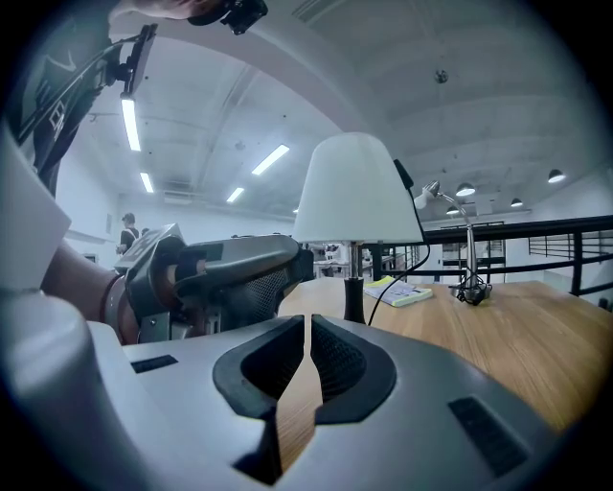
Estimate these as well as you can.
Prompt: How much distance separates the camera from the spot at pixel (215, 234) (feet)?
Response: 16.1 feet

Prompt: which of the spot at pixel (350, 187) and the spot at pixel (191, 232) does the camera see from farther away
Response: the spot at pixel (191, 232)

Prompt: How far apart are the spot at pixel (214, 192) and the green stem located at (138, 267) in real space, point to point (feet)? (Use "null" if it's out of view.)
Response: null

